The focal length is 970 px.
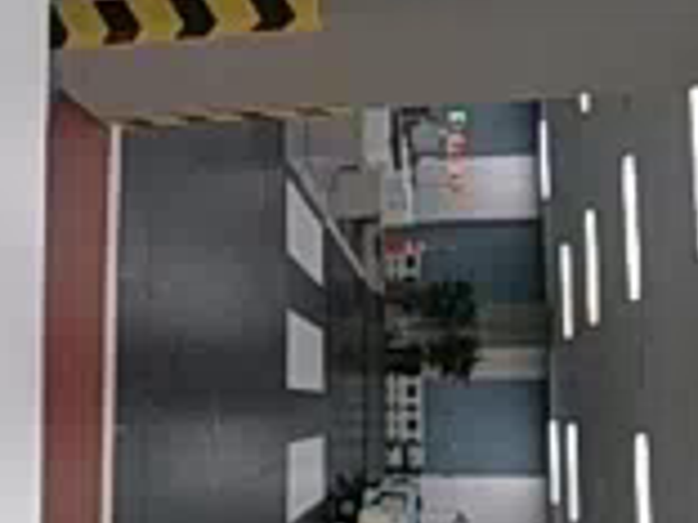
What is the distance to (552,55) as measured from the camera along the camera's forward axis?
8.647 feet

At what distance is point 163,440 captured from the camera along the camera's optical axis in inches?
146.36

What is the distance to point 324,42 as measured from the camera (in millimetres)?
2471

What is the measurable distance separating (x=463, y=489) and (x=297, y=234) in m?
7.084

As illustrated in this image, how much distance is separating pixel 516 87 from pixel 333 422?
6652mm

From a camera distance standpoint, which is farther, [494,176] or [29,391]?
[494,176]

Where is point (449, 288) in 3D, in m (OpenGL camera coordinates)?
(1.308, -0.370, -13.589)

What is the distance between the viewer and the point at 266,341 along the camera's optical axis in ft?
19.622

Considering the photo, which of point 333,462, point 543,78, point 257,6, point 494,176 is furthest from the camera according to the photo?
point 494,176

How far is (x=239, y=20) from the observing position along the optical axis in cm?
232.7

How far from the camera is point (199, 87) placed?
275.2 cm

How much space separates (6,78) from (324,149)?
669.5 cm

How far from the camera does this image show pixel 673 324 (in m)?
7.736

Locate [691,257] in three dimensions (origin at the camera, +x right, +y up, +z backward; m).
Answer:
(2.320, 0.027, -7.127)

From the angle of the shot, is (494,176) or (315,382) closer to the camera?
(315,382)

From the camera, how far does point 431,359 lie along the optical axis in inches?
538.80

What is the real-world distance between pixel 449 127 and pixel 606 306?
4.007 metres

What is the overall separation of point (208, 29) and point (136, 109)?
67.7 centimetres

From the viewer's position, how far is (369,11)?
2.299 metres

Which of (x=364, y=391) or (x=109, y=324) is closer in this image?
(x=109, y=324)

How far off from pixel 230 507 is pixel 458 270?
356.45 inches

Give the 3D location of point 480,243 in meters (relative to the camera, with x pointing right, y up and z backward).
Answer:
(1.735, 0.240, -13.697)

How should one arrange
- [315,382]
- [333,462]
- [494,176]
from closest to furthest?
[315,382] < [333,462] < [494,176]
